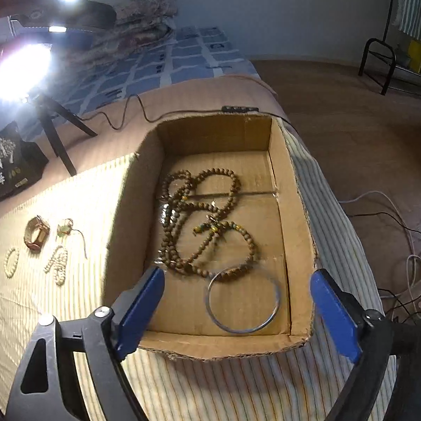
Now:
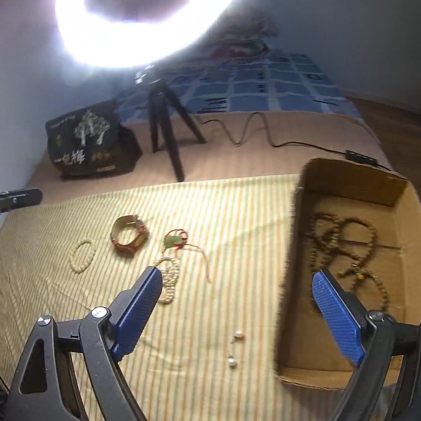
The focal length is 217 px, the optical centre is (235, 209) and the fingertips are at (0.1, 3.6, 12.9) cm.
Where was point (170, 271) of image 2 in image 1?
[61, 256]
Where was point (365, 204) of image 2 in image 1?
[232, 154]
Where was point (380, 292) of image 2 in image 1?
[247, 244]
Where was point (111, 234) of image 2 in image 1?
[24, 237]
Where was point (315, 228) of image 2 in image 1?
[170, 189]
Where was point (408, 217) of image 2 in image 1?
[277, 156]
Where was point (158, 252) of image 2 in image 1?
[55, 242]
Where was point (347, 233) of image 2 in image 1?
[205, 187]
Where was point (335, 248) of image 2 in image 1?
[188, 205]
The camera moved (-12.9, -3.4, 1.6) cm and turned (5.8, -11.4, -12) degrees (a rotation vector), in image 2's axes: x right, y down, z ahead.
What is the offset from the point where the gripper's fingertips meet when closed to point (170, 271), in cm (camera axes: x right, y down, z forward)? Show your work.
Same point in image 1: (61, 256)
Lens distortion: too large to triangulate
Depth ≈ 25.6 cm
Right of the camera ≈ -8.1 cm
Down from the camera ≈ 7.8 cm
From the fingertips = (right, down, depth) - fingertips = (-8.1, 7.8, 25.6) - (0.1, 3.6, 12.9) = (-8.2, 4.2, 12.7) cm
If I closed now, would that point be between the fingertips? no
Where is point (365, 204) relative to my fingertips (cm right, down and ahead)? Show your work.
Same point in image 1: (232, 154)
Lens distortion: too large to triangulate
Depth ≈ 28.6 cm
Right of the camera ≈ 19.8 cm
Down from the camera ≈ -0.7 cm
From the fingertips = (right, down, depth) - fingertips = (19.8, -0.7, 28.6) - (0.1, 3.6, 12.9) = (19.7, -4.3, 15.7) cm
If I closed now, would that point be between the fingertips? no
